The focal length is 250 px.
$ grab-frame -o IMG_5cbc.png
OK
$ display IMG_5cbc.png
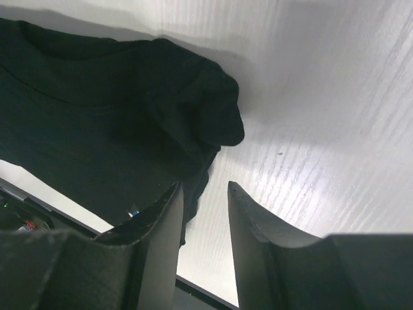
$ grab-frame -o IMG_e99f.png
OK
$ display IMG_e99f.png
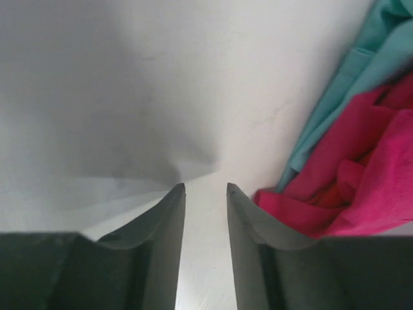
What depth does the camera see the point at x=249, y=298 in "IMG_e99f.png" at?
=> 8.8 cm
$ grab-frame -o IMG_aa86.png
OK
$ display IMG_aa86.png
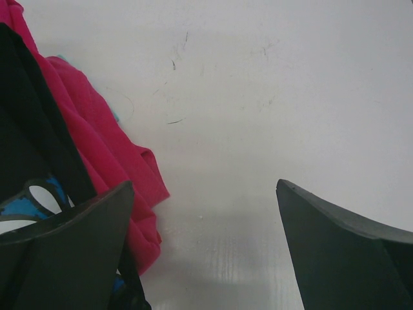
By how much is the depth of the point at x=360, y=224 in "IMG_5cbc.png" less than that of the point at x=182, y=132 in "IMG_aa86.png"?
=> 5.7 cm
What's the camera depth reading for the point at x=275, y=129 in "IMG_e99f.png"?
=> 17.7 cm
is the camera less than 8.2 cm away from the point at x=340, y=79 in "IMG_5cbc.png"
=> no
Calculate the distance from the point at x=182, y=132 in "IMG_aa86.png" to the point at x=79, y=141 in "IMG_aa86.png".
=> 9.2 cm
